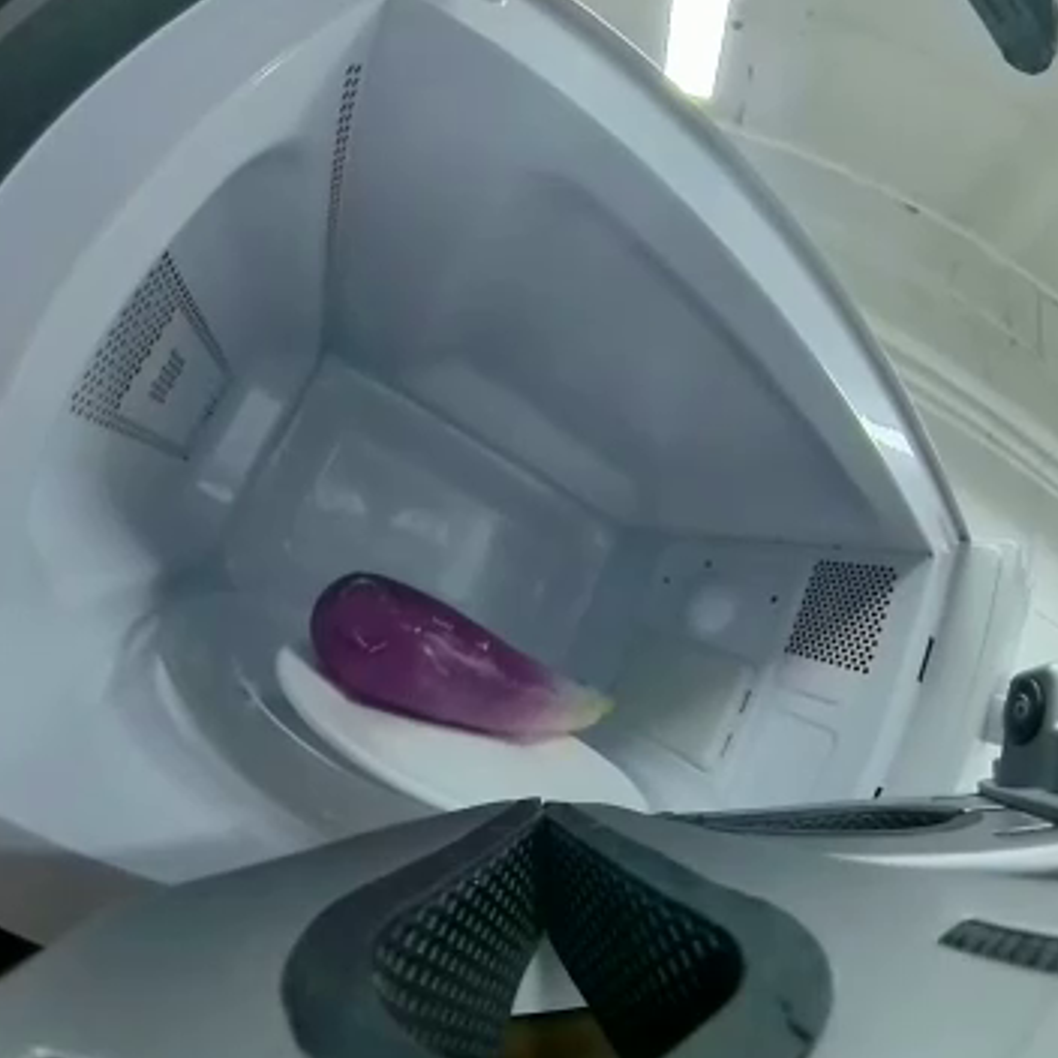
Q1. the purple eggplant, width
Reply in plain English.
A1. Roughly 1.6 inches.

